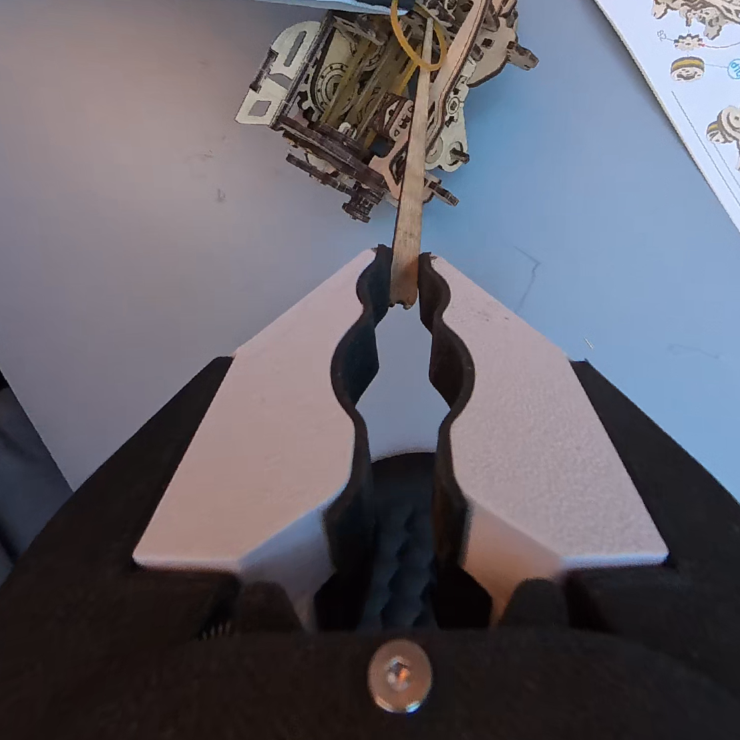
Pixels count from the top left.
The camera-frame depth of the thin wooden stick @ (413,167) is 156 millimeters.
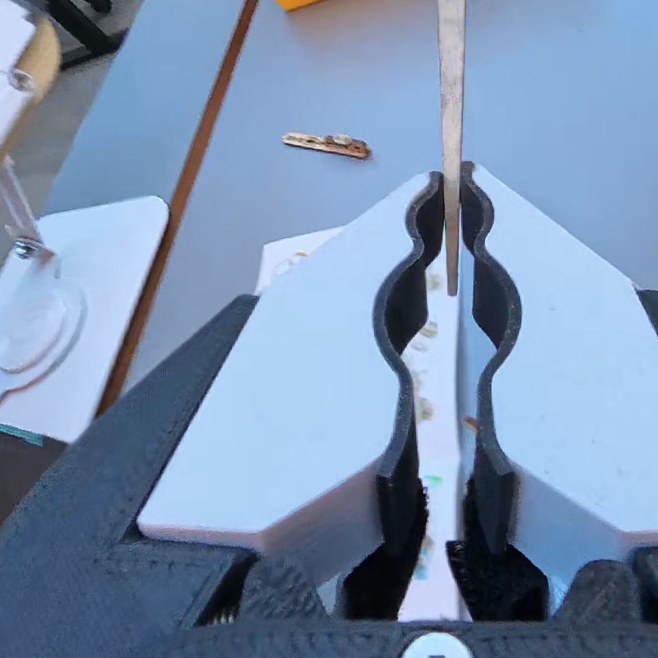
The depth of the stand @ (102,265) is 523 millimeters.
